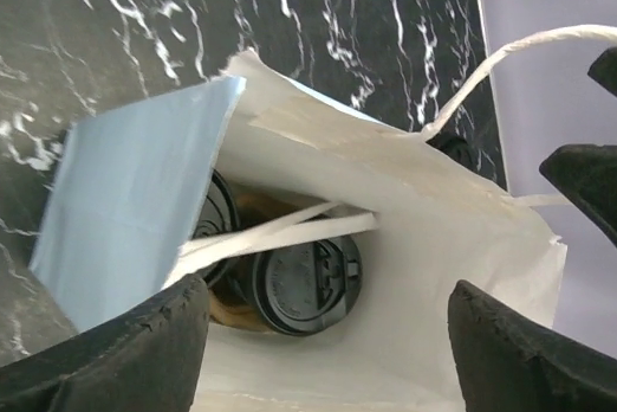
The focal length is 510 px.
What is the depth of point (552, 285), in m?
0.287
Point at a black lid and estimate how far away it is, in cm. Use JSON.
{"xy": [304, 283], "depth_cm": 36.0}
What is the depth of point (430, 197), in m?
0.293
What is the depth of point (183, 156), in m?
0.181
